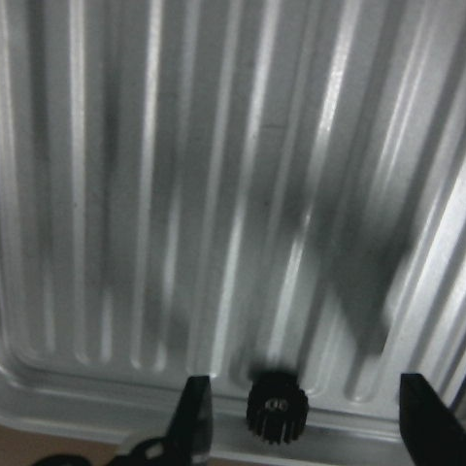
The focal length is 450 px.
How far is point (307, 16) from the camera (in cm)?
11.8
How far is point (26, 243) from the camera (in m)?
0.148
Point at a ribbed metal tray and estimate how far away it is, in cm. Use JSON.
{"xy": [224, 189], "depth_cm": 13.9}
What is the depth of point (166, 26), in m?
0.120
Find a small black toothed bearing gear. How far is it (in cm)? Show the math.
Position in the image: (276, 400)
Edges: (277, 372), (277, 442)
Apparent size = 442 − 372 = 70 px
True size ≈ 2.4 cm
Depth = focal length × true size / apparent size = 450 × 2.4 / 70 = 15.4 cm
